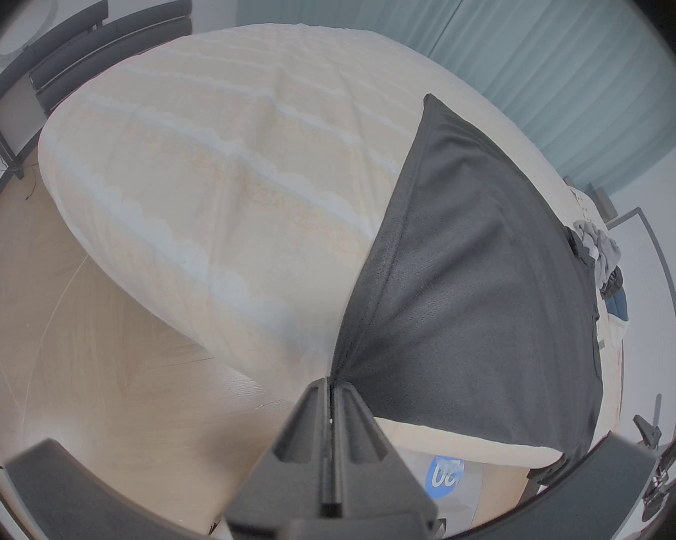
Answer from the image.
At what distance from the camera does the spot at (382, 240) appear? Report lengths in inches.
4.9in
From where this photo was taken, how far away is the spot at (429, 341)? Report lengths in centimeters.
11.9cm
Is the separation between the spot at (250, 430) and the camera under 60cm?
yes
